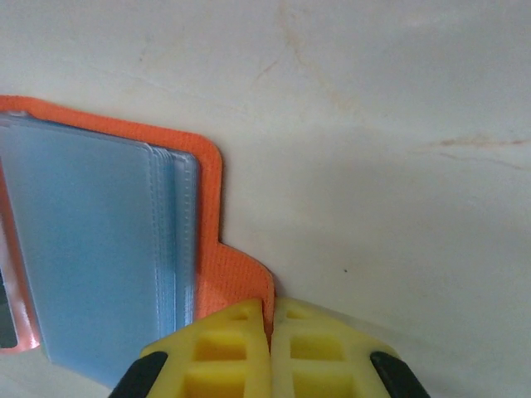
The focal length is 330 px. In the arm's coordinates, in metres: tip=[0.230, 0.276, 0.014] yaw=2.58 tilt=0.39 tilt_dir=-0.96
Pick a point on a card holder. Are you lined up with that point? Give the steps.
Card holder: at (208, 249)
Going straight down, the gripper lands at: (270, 312)
Offset right in the image ≈ -0.017 m
Offset up in the image ≈ 0.019 m
Image right, in the arm's axes = (cos(yaw), sin(yaw)) = (cos(2.58), sin(2.58)) = (-0.846, 0.533)
Image up, in the arm's axes = (-sin(yaw), cos(yaw)) = (-0.533, -0.846)
Move = offset right · image right + offset up · image up = -0.017 · (-0.846, 0.533) + 0.019 · (-0.533, -0.846) = (0.004, -0.025) m
Goal = tip + move = (0.230, 0.276) + (0.004, -0.025) = (0.234, 0.251) m
Distance to move = √(0.004² + (-0.025)²) = 0.025 m
Lined up (within 0.02 m)? 0.025 ≥ 0.02, so no
